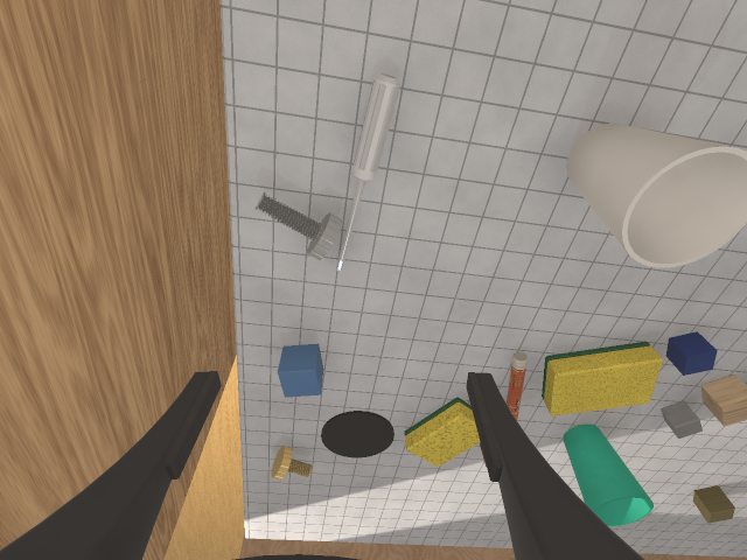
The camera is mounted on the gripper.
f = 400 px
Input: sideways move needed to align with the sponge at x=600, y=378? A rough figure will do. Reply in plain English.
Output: Looks like 244 mm to the right.
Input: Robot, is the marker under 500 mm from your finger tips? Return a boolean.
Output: True
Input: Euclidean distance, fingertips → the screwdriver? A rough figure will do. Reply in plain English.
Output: My estimate: 209 mm.
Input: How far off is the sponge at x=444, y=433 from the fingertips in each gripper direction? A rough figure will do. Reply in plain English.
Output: Move the gripper 89 mm to the right, 304 mm down and 221 mm forward.
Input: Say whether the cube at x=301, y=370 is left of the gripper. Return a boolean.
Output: True
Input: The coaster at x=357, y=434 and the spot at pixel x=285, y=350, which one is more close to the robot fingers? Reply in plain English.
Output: That's the spot at pixel x=285, y=350.
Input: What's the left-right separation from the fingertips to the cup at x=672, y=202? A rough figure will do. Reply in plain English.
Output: It comes to 214 mm to the right.
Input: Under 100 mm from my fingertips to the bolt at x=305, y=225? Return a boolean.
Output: False
